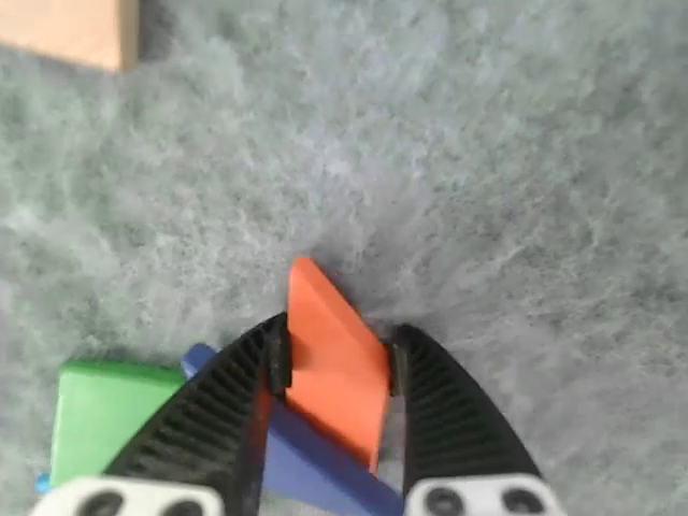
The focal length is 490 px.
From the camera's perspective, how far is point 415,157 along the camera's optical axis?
96 millimetres

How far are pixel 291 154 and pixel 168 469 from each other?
2.36 inches

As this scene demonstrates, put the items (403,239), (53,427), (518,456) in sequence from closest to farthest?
(518,456) → (403,239) → (53,427)

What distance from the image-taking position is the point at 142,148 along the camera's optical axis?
9.7 centimetres

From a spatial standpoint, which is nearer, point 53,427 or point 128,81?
point 128,81

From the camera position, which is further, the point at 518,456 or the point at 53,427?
the point at 53,427

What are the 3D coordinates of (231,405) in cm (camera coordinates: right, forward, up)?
(-2.0, 9.3, -2.9)

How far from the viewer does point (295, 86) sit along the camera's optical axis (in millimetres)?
91

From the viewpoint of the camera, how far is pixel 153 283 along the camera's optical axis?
112 mm

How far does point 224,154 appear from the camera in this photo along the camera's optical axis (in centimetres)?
9.7

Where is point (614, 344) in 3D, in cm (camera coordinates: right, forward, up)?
(6.4, 11.4, -2.1)

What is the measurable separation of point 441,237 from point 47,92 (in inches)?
3.24

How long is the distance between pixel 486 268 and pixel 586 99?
0.125 ft

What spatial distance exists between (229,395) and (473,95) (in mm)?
73

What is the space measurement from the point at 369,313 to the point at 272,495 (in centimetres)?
7.2

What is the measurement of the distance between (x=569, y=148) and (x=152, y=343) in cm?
10.3

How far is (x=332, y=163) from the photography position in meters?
0.097

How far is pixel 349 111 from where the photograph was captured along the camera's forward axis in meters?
0.092

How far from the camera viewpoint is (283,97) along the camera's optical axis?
9.2cm

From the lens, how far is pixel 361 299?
11.2cm

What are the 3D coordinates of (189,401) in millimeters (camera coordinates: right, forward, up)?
(-28, 92, -28)

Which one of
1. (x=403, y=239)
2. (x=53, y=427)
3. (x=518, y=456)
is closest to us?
(x=518, y=456)

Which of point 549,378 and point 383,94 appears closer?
point 383,94
